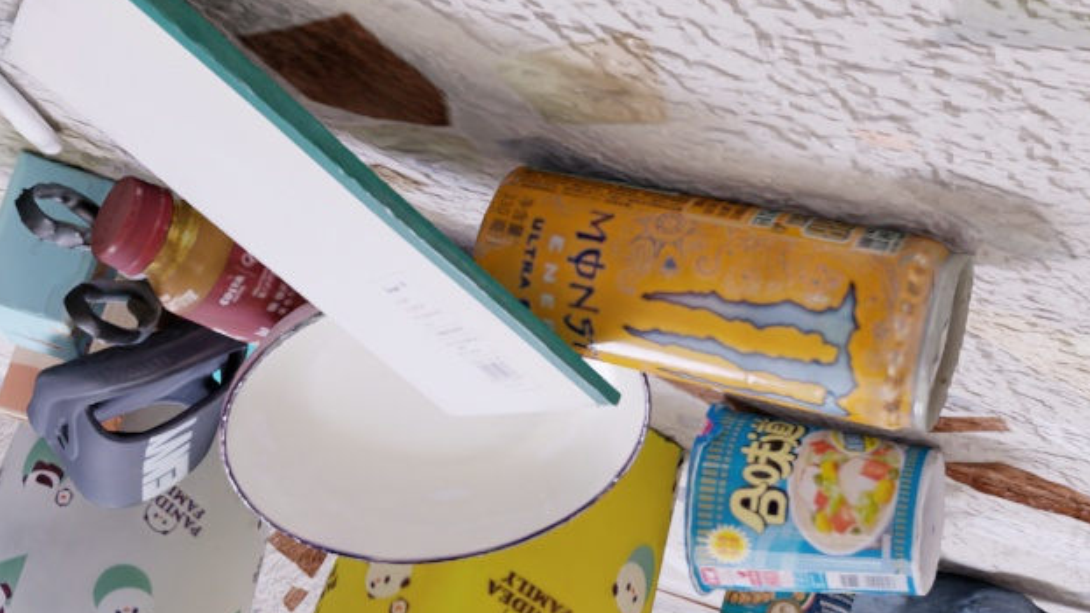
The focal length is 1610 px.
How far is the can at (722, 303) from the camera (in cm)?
49.9
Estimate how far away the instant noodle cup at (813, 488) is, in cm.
78.1
